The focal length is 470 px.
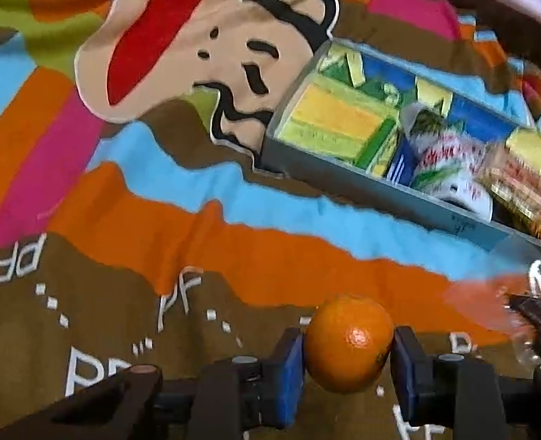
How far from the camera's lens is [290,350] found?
12.0 centimetres

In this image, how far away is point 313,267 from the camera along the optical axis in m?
0.30

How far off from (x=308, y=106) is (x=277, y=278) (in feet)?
0.87

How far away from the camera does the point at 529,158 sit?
1.754ft

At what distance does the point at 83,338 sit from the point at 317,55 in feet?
1.44

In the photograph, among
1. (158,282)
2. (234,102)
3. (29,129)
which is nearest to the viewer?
(158,282)

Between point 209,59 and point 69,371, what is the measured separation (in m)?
0.39

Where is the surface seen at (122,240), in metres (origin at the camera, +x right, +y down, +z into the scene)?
(-0.079, 0.010, 0.237)

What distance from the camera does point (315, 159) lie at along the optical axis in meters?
0.38

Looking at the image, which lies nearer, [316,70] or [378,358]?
[378,358]

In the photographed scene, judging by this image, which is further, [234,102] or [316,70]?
[316,70]

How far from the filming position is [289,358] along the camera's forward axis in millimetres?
115

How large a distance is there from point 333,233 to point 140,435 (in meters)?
0.28

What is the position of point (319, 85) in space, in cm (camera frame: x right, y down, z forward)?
(5.4, -15.5, 52.4)

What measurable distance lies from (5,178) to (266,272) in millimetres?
165

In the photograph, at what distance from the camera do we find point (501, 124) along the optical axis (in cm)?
54.7

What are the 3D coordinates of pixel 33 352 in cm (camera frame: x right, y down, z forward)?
(-9.2, 4.9, 15.6)

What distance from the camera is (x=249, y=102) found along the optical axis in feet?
1.52

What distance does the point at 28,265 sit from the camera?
0.19m

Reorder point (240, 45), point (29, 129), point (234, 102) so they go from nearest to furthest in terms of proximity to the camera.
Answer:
point (29, 129)
point (234, 102)
point (240, 45)

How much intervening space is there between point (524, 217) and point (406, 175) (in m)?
0.12

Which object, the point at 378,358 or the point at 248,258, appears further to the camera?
the point at 248,258

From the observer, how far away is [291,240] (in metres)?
0.32
